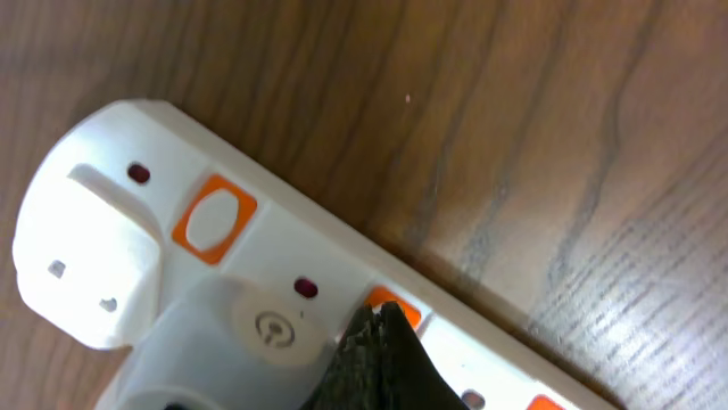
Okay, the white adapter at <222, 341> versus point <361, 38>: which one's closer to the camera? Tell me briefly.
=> The white adapter at <222, 341>, it seems.
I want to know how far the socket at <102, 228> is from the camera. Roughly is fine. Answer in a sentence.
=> That's 101mm.
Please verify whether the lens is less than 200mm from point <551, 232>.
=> Yes
